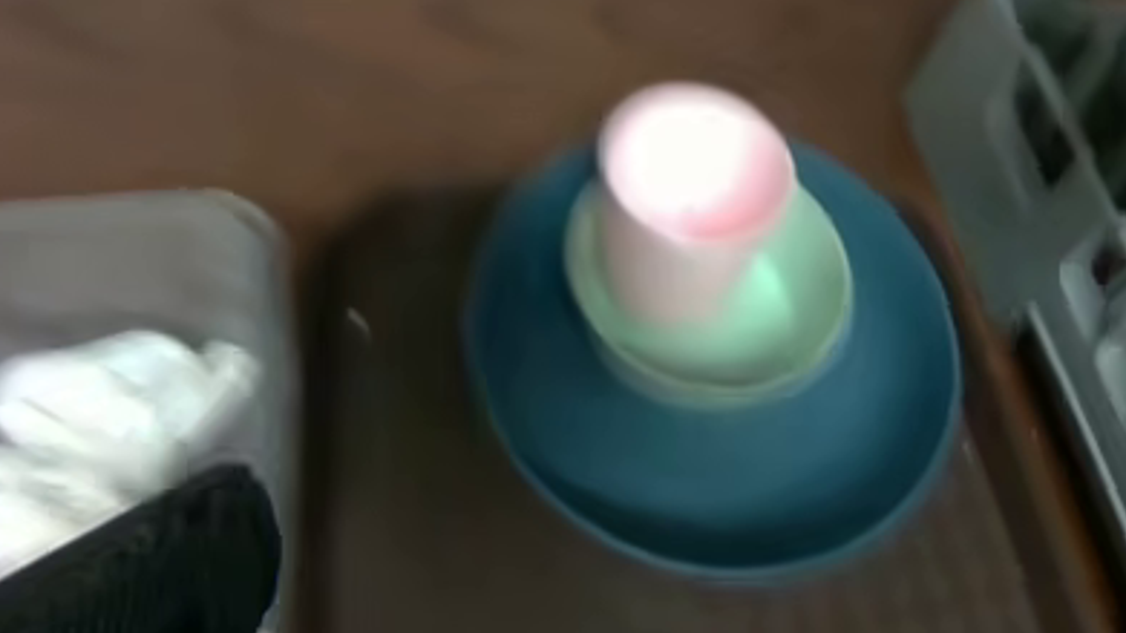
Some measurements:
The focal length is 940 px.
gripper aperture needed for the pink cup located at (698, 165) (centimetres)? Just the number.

7.3

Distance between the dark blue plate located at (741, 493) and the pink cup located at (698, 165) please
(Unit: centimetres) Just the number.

13.5

